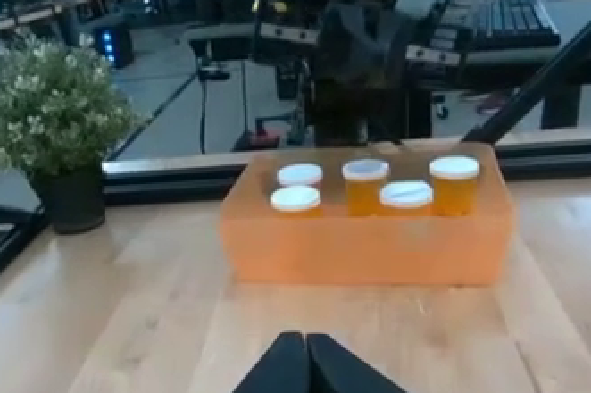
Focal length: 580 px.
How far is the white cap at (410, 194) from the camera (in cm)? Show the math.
Real size: about 4.3 cm
Edge pixels: (381, 194), (431, 194)
Apparent size = 431 - 381 = 50 px
Distance from the camera = focal length * real size / apparent size = 580 * 4.3 / 50 = 49.9 cm
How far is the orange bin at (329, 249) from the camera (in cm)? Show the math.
Real size: about 25.1 cm
Edge pixels: (220, 214), (513, 214)
Apparent size = 513 - 220 = 293 px
Distance from the camera = focal length * real size / apparent size = 580 * 25.1 / 293 = 49.7 cm
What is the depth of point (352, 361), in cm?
9.2
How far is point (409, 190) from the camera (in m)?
0.51
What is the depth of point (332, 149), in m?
0.64
